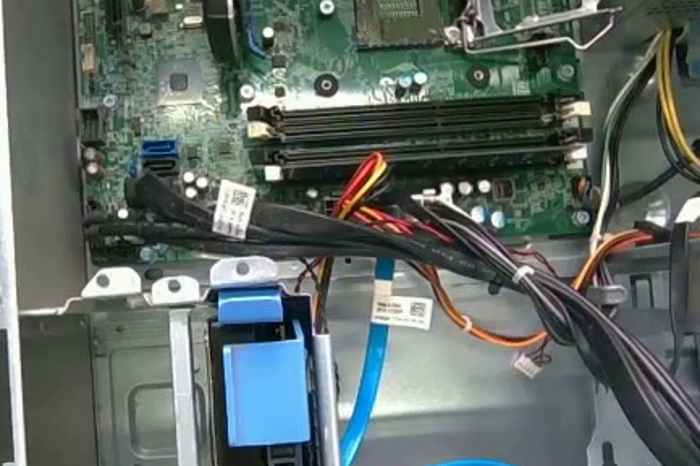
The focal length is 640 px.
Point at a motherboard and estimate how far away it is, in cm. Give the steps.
Location: (282, 23)
Edges: (76, 52), (576, 52)
Span in pixels = 576 - 76 = 500 px
True span ≈ 24.3 cm
Depth = focal length · true span / span in pixels = 640 · 24.3 / 500 = 31.1 cm
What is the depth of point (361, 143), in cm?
30.4
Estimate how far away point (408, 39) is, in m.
0.313
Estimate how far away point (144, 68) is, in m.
0.311
